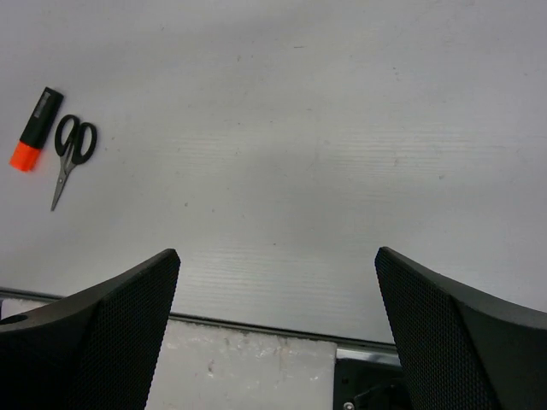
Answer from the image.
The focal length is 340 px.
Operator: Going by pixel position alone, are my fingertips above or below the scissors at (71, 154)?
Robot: Below.
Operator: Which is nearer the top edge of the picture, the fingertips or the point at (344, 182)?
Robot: The point at (344, 182).
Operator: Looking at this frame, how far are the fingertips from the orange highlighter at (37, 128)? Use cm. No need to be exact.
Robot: About 40cm.
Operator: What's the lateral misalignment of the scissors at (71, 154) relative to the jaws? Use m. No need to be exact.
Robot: Left by 0.25m.
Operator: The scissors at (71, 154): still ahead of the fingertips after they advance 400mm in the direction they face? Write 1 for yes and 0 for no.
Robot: 0
